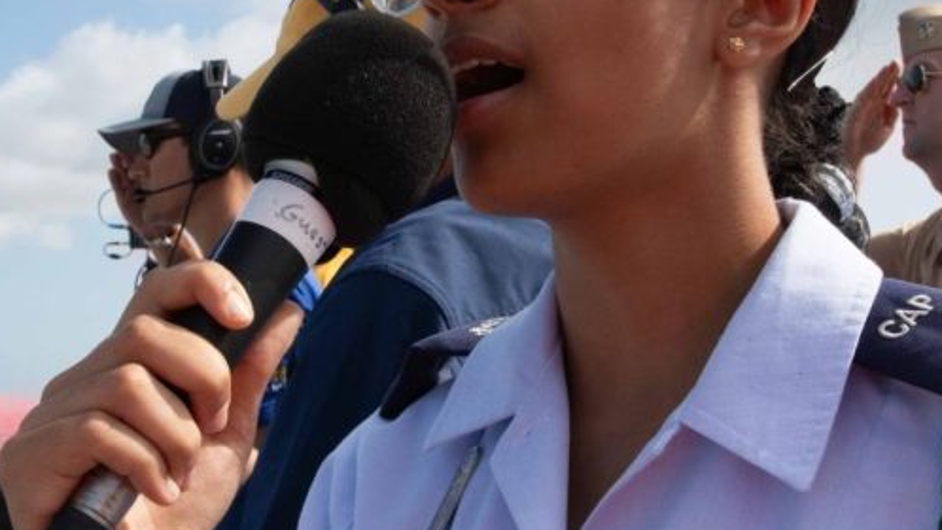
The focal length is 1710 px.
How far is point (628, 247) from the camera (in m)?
0.60
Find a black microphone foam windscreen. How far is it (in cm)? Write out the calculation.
Pixel: (358, 118)
Opposite edges: (356, 10), (358, 245)
Span in pixels = √((358 - 356)² + (245 - 10)²) = 235 px
Actual span ≈ 8.5 cm
Depth = focal length · actual span / span in pixels = 1710 · 8.5 / 235 = 61.9 cm
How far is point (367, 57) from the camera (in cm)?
62.8
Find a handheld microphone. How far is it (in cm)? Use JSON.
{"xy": [297, 211], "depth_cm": 58.7}
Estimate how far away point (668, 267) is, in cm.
60.5
